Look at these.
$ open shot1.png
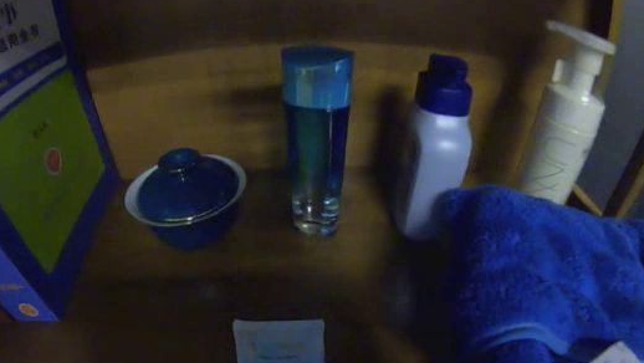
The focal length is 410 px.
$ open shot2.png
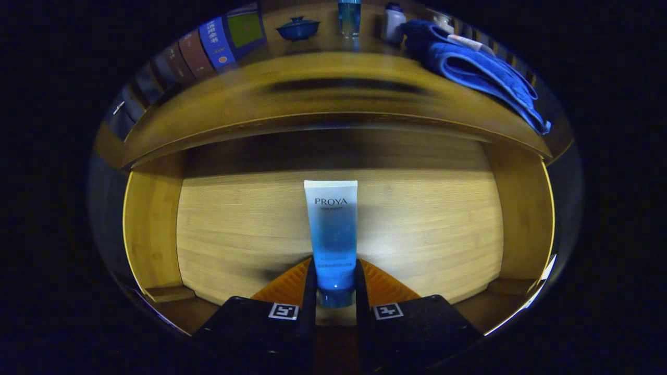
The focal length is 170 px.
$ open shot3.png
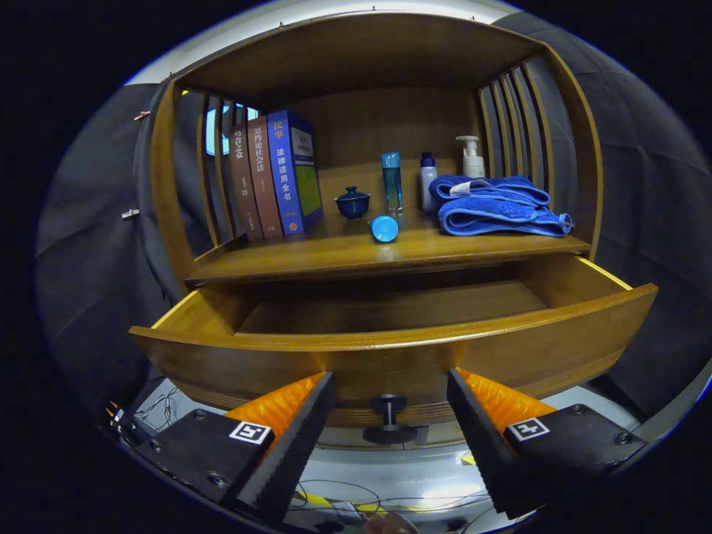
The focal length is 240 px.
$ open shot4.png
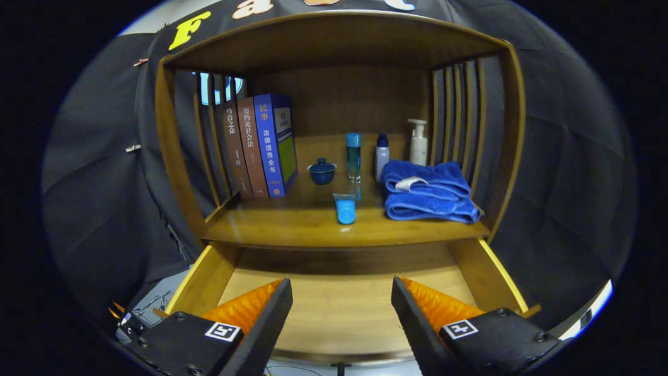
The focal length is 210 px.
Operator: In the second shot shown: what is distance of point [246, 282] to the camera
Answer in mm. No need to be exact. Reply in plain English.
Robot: Looking through the camera, point [246, 282] is about 156 millimeters away.
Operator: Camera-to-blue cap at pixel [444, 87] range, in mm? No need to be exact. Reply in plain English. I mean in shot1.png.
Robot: From the lens, the blue cap at pixel [444, 87] is about 206 millimeters away.
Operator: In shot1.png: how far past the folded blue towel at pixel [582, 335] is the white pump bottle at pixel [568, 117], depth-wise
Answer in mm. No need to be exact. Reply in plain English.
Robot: Compared with the folded blue towel at pixel [582, 335], the white pump bottle at pixel [568, 117] is farther from the lens by 98 millimeters.
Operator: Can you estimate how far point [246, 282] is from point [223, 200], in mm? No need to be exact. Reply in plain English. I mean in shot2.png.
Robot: A straight line from point [223, 200] to point [246, 282] would be 117 millimeters long.
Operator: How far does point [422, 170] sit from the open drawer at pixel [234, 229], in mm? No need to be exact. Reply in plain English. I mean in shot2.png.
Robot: Measured in 3D, the distance from the open drawer at pixel [234, 229] to point [422, 170] is 234 millimeters.
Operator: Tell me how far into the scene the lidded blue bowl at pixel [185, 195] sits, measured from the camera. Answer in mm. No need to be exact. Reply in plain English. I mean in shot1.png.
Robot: The z-distance from the camera to the lidded blue bowl at pixel [185, 195] is 228 millimeters.
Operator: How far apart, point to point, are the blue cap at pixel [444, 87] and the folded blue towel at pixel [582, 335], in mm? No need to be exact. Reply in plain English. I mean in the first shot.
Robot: The Euclidean distance from the blue cap at pixel [444, 87] to the folded blue towel at pixel [582, 335] measures 150 millimeters.
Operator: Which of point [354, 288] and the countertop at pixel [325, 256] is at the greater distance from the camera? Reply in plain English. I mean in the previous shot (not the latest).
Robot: Between point [354, 288] and the countertop at pixel [325, 256], the object deeper in the scene is point [354, 288].
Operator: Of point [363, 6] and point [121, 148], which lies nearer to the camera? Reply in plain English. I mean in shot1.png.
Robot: Of point [363, 6] and point [121, 148], the camera is closer to point [363, 6].
